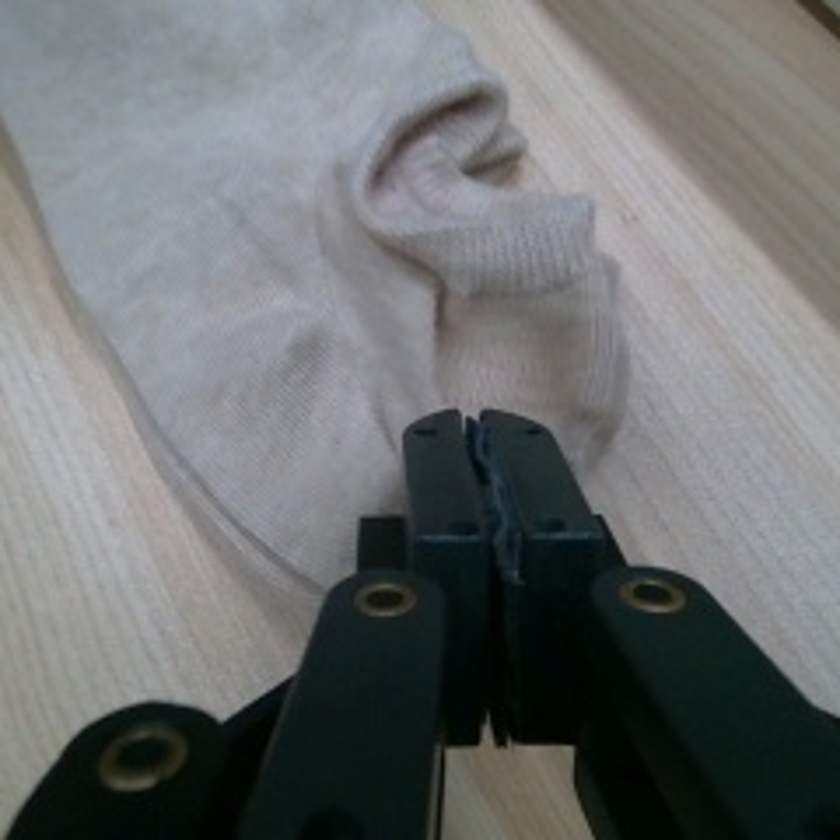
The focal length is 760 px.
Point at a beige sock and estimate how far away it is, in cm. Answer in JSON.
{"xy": [330, 288], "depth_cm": 12.7}
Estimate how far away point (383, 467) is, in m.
0.114
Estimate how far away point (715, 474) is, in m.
0.126
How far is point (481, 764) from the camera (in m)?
0.112
